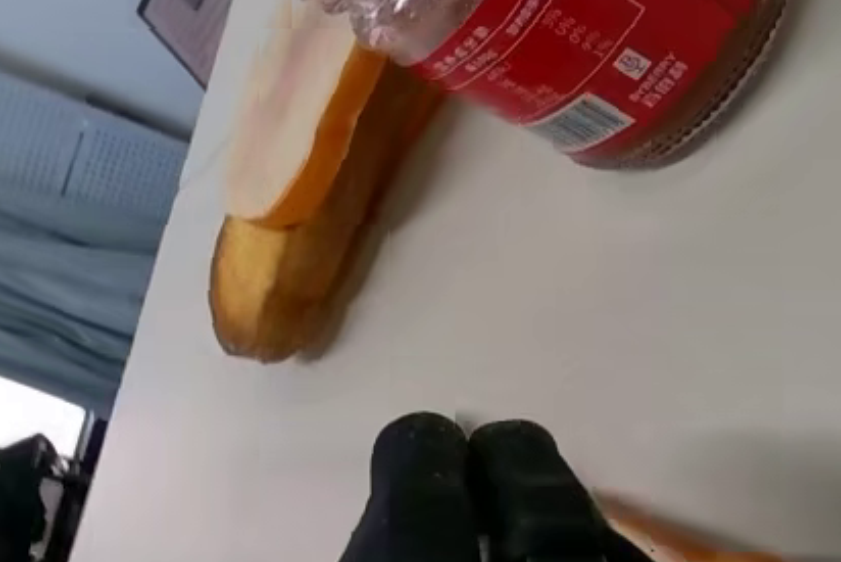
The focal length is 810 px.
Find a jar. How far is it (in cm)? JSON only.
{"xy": [605, 21], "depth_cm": 13.5}
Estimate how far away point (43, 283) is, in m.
1.425
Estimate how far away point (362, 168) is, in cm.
26.2
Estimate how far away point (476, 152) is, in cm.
23.8
